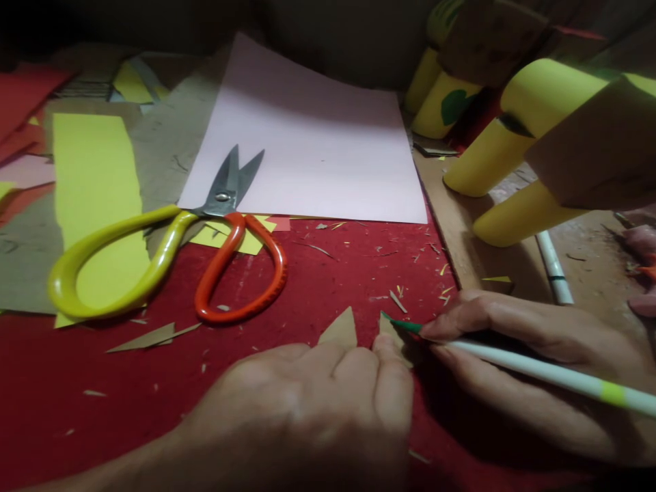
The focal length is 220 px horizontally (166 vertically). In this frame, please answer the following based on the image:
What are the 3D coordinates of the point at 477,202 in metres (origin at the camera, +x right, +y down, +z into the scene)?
(0.160, -0.062, 0.212)

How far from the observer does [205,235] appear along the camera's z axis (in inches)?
6.89

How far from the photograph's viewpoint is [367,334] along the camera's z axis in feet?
0.462

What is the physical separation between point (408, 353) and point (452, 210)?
17.1cm

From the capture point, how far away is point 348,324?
14.1cm

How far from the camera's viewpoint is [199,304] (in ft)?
0.460

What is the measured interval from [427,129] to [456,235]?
0.683 ft

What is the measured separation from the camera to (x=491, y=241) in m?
0.176

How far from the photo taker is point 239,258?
6.59 inches

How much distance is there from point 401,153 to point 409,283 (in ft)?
0.652

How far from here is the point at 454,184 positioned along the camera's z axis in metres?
0.214

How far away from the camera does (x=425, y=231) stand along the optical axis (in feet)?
0.630

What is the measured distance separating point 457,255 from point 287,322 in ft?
0.484

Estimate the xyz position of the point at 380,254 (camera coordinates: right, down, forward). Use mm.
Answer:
(44, 9, 175)

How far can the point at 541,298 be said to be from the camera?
15.2cm

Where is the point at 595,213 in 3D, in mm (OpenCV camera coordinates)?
(321, -52, 217)

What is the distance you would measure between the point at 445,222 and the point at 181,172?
0.233 meters

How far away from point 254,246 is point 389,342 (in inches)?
5.03
